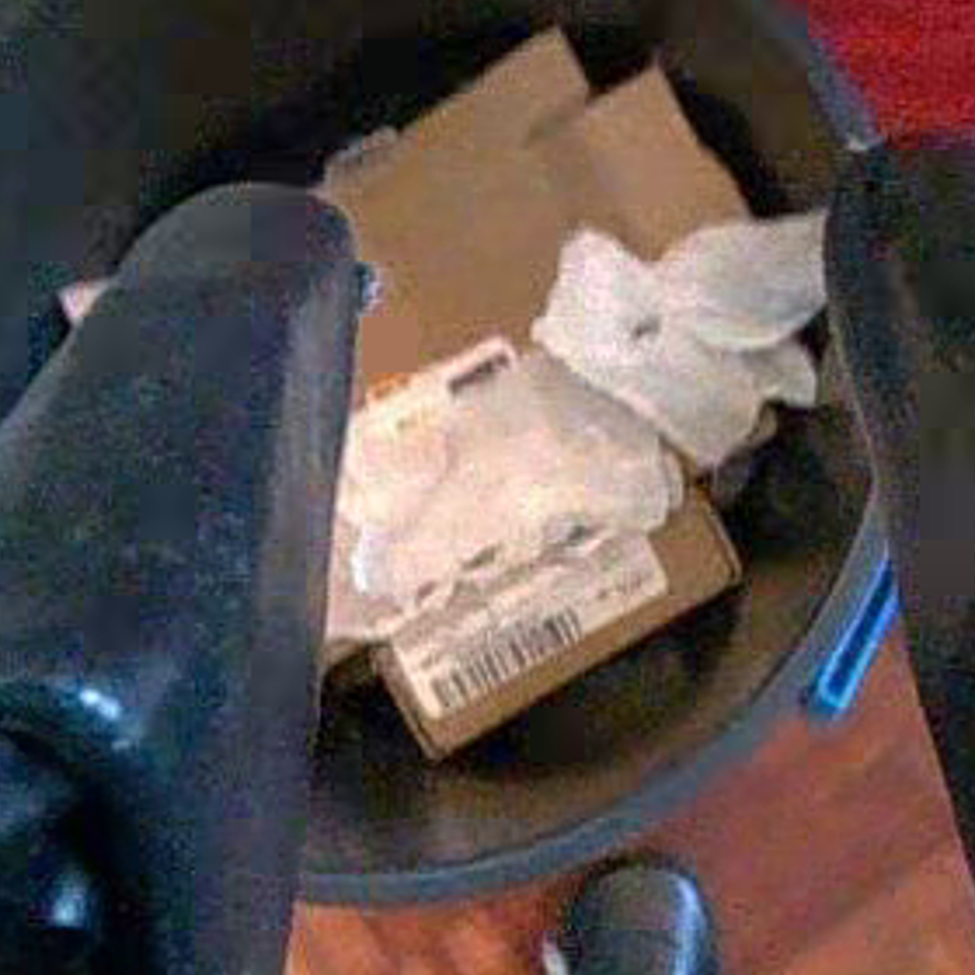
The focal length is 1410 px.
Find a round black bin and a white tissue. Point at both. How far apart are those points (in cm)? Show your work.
Round black bin: pixel (134, 12), depth ≈ 41.9 cm
White tissue: pixel (680, 339), depth ≈ 46.0 cm
Difference in the image plane ≈ 19.2 cm
Depth difference = 46.0 - 41.9 = 4.1 cm
Distance = sqrt(difference in the image plane^2 + depth difference^2) = sqrt(19.2^2 + 4.1^2) = 19.6 cm
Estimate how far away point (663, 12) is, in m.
0.424
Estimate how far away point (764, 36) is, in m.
0.391
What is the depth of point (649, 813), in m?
0.361
